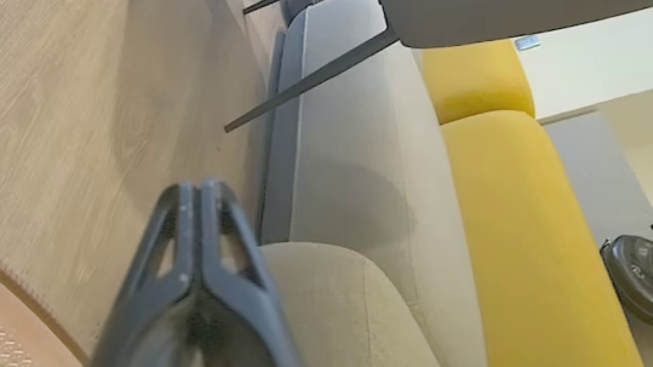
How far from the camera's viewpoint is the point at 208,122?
3.922ft

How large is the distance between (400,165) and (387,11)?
0.31 m

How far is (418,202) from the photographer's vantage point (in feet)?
3.99

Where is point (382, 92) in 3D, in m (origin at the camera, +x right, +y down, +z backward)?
(0.125, -0.213, -1.402)

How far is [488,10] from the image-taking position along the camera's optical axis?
105.9 cm

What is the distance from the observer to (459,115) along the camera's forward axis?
2306 millimetres

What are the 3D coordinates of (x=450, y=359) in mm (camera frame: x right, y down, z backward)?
(205, 298, -1105)

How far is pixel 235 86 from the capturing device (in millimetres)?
1383

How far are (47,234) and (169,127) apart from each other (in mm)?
388

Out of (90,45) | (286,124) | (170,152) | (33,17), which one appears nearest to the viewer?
(33,17)

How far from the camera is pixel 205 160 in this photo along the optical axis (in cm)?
114.1

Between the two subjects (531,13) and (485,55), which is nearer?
(531,13)

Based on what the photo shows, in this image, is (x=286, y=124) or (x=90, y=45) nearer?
(x=90, y=45)

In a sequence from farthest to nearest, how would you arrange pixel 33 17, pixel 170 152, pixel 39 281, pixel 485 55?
pixel 485 55
pixel 170 152
pixel 33 17
pixel 39 281

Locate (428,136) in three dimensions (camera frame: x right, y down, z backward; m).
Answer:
(0.254, -0.126, -1.590)

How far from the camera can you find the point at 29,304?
17.99 inches

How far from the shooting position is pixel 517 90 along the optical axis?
91.74 inches

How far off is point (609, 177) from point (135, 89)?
2.04m

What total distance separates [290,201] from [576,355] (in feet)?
2.97

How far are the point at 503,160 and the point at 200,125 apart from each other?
1.23 meters

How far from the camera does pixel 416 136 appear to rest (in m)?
1.43

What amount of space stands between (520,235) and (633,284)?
1.670 feet

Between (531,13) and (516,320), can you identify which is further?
(516,320)
